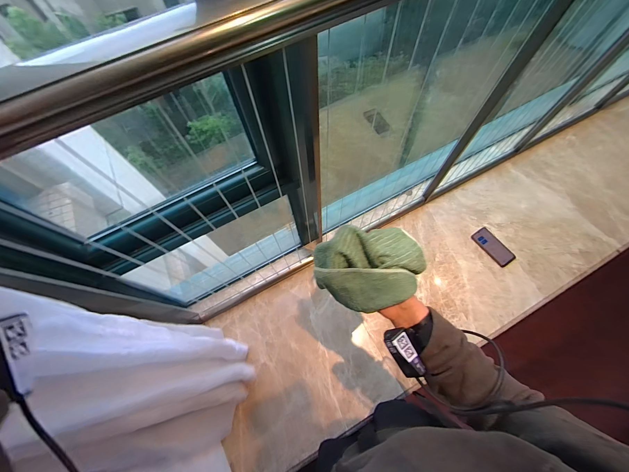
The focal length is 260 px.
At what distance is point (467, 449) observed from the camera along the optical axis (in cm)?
24.2

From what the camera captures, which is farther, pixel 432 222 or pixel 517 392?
pixel 432 222

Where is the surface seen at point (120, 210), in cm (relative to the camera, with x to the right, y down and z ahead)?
(-124.5, -16.4, 169.3)

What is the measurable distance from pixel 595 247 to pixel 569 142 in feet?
1.687

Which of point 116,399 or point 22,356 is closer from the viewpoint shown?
point 22,356

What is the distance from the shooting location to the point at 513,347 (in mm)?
1205

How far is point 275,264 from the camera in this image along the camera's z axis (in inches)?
41.23

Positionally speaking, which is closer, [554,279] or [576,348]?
[554,279]

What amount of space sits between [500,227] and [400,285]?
37.72 inches

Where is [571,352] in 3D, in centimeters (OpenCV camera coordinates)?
(112.0, 50.7, 115.1)

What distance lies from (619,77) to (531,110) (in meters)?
0.520

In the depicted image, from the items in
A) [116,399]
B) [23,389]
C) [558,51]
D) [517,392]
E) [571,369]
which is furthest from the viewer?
[558,51]

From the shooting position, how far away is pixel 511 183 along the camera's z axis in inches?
45.27

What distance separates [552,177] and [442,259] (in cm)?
63.1

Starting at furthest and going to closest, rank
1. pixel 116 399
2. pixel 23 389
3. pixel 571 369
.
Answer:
pixel 571 369
pixel 116 399
pixel 23 389

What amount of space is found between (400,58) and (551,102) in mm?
1157

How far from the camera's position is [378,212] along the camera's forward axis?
1.101 meters

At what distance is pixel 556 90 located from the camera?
97.0 cm

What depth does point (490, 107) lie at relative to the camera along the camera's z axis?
0.675m

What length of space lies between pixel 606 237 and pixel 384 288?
128.2 centimetres

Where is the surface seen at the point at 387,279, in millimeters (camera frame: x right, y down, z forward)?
(107, 64, 387)

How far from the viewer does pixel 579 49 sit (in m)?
1.514

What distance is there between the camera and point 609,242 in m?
1.070
